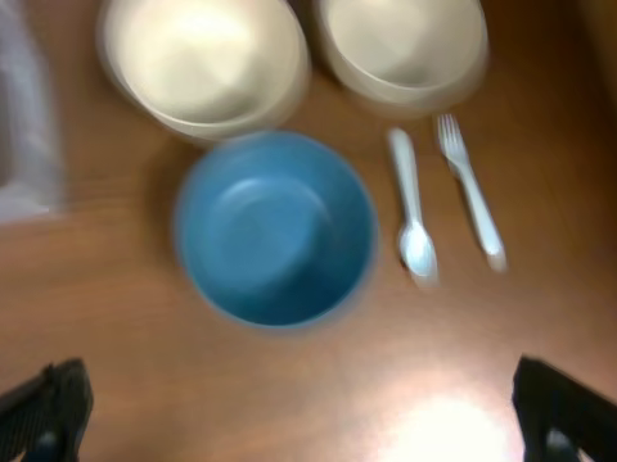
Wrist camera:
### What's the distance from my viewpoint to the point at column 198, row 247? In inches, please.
roughly 14.7 inches

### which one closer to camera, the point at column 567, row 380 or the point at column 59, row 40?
the point at column 567, row 380

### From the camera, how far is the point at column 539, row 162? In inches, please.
roughly 19.5 inches

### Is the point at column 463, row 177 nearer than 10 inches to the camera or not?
nope

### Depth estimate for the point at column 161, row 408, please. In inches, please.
roughly 14.5 inches

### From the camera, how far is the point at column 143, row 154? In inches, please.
roughly 16.1 inches

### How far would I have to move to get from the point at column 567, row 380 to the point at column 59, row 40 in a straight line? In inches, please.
roughly 20.0 inches

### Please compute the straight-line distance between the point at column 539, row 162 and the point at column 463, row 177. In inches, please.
roughly 4.1 inches

